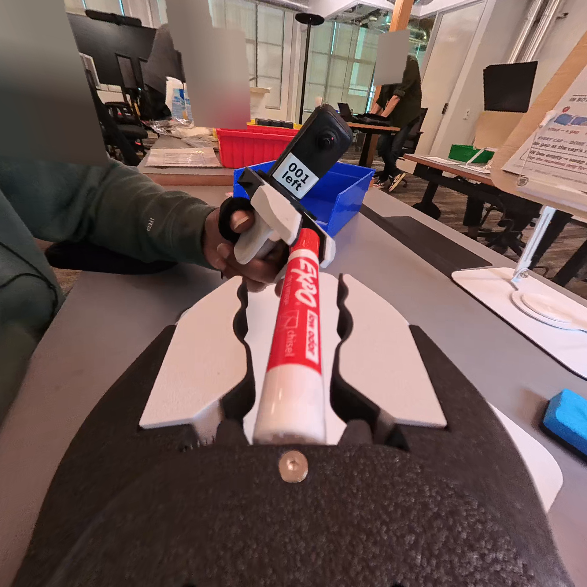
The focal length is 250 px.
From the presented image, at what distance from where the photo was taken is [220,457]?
0.051 m

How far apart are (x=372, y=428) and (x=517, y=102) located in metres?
2.232

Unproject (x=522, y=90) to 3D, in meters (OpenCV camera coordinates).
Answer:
(1.295, -1.152, 1.394)

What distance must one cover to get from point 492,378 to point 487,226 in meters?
3.345

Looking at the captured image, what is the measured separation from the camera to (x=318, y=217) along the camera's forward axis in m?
0.587

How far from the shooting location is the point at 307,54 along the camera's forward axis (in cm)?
379.1

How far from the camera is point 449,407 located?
64mm

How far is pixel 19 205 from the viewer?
0.929ft

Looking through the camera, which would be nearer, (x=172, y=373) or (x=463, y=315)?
(x=172, y=373)

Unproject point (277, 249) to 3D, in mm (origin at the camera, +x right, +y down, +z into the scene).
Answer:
(-15, -41, 233)

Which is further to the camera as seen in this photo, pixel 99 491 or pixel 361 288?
pixel 361 288

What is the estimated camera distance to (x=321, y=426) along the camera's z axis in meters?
0.066

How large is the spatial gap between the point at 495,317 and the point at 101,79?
564.4 cm

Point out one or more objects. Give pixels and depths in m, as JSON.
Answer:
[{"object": "blue eraser block", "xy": [565, 419], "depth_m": 0.210}, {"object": "marker", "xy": [295, 343], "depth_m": 0.081}]

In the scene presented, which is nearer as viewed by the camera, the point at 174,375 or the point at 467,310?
the point at 174,375

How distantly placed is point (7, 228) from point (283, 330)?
318 mm

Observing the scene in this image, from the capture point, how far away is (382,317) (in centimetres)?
9.6

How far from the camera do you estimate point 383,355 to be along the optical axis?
3.12 inches
